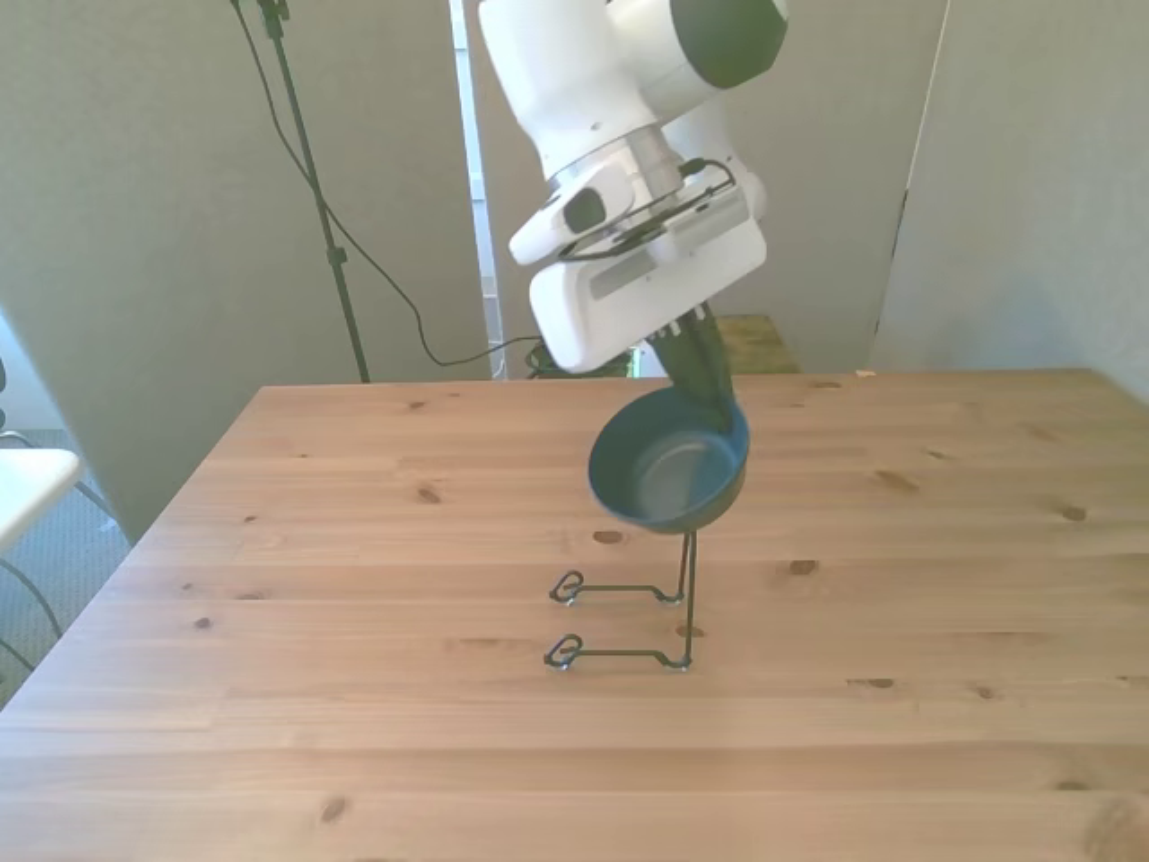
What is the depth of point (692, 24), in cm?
47.3
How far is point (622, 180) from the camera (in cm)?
46.4
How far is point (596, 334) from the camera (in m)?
0.476
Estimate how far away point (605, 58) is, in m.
0.456
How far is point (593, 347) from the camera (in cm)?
47.4
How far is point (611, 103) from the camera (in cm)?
46.2
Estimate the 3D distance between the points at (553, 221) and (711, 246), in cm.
14.1
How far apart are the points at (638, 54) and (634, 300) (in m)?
0.176
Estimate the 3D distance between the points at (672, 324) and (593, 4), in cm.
21.4
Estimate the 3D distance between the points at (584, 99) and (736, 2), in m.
0.119
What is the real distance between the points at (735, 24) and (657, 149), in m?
0.094
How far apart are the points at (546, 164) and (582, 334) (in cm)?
12.4
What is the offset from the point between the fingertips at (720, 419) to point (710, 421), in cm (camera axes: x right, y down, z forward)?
-0.9, 0.1, -0.3
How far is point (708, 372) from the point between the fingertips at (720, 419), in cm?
4.0
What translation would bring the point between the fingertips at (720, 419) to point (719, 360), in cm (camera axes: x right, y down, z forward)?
-0.4, -4.5, -1.3
